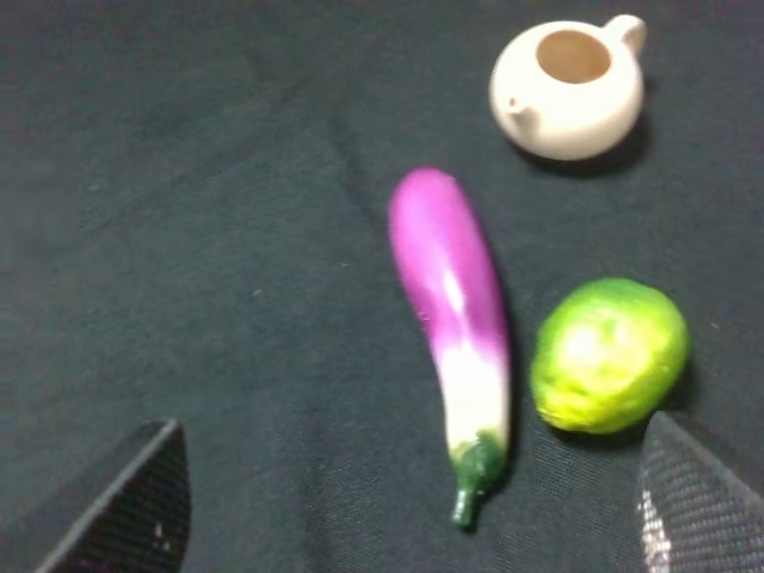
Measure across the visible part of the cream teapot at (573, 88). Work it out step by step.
Physical size: about 9.0 cm
Endpoints: (490, 88), (644, 88)
Size in pixels = 644 - 490 = 154 px
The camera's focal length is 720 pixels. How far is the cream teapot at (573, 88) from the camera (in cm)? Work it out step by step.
Distance = focal length * physical size / size in pixels = 720 * 9.0 / 154 = 42.1 cm
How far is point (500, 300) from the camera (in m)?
0.382
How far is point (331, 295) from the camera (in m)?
0.413
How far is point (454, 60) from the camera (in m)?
0.510
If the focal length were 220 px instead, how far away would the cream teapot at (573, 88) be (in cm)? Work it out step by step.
Distance = focal length * physical size / size in pixels = 220 * 9.0 / 154 = 12.9 cm
